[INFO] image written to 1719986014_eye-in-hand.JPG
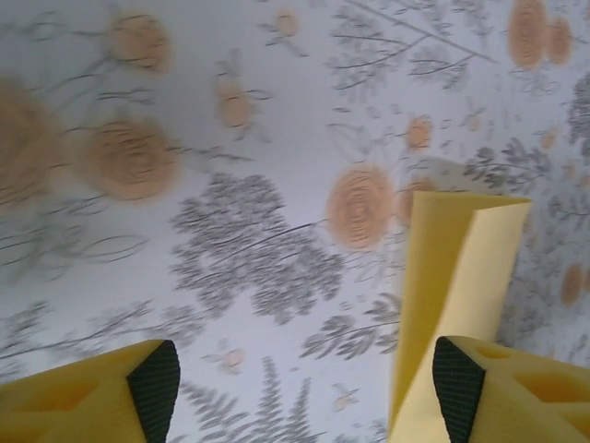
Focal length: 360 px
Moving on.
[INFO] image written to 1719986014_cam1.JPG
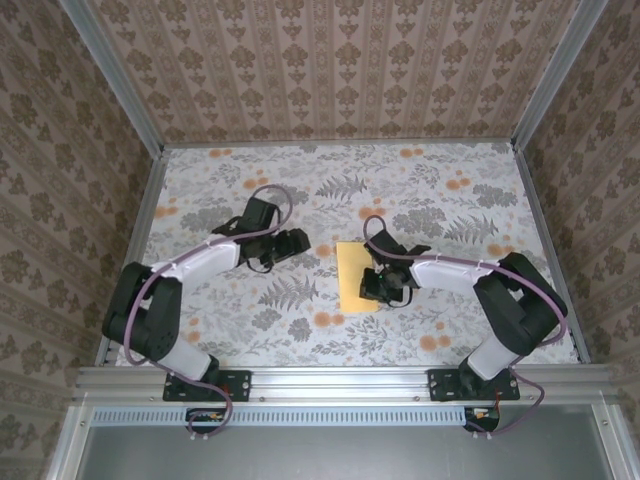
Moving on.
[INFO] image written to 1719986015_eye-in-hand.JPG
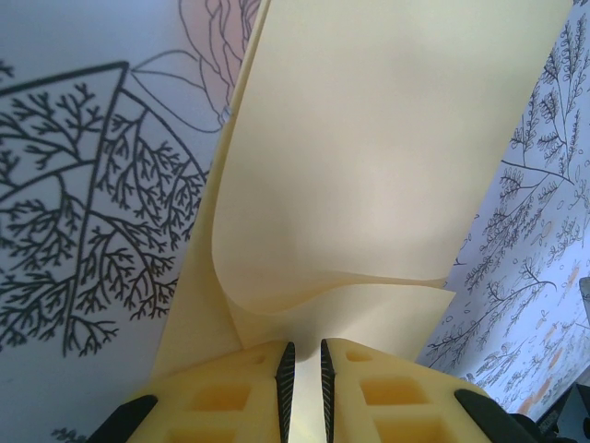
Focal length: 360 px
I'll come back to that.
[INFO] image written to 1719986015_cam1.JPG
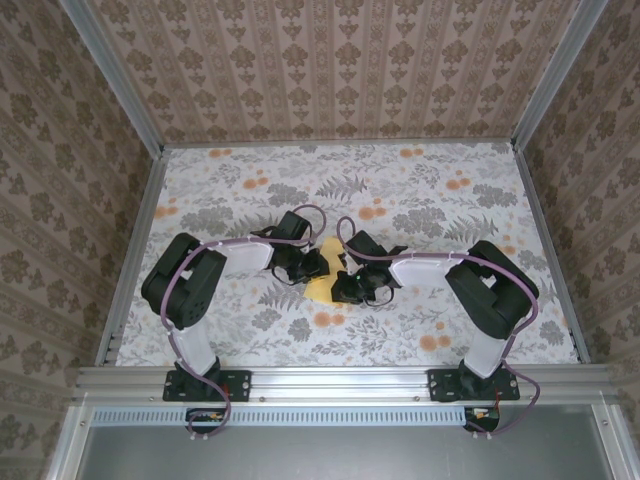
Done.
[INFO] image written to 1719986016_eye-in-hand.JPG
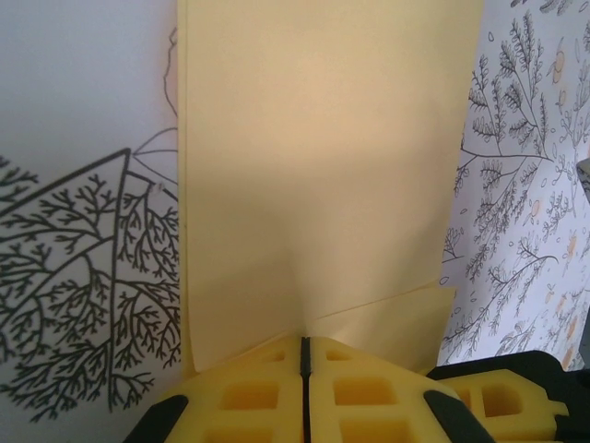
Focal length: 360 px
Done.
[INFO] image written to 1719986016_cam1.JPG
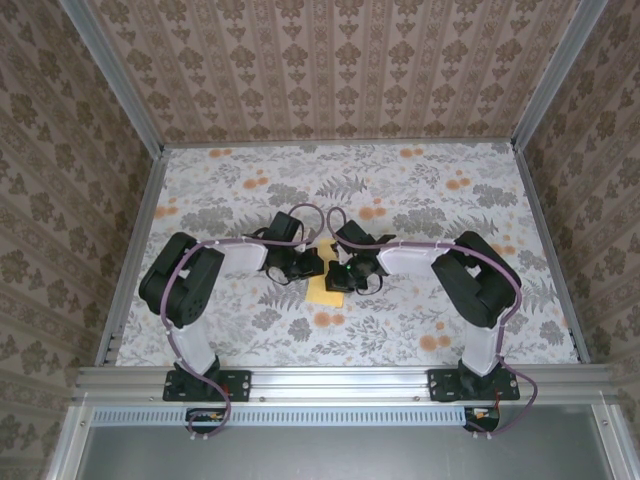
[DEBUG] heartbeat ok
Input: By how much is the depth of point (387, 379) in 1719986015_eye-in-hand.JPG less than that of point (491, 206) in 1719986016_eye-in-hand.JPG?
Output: 0.080 m
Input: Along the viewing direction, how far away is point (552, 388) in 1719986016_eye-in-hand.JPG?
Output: ~0.098 m
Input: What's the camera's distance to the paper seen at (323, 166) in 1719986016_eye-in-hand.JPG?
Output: ~0.085 m
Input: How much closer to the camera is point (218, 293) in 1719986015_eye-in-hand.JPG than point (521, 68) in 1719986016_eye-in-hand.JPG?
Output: 0.066 m
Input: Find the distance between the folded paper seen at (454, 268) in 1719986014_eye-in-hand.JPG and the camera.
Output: ~0.188 m
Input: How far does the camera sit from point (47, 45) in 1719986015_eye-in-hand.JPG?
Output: ~0.045 m
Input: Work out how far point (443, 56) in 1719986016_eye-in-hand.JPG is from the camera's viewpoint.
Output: ~0.106 m
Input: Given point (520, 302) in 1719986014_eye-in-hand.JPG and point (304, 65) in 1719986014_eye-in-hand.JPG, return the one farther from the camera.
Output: Point (520, 302) in 1719986014_eye-in-hand.JPG
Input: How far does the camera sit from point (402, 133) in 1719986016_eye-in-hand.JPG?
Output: ~0.101 m
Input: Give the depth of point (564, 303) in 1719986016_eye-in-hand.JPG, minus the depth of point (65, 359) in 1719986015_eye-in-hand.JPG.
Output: 0.211 m
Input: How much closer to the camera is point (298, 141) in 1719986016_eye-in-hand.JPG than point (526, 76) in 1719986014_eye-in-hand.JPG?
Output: 0.157 m
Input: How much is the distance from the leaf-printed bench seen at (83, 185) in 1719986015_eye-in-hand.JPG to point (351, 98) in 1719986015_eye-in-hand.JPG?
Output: ~0.054 m
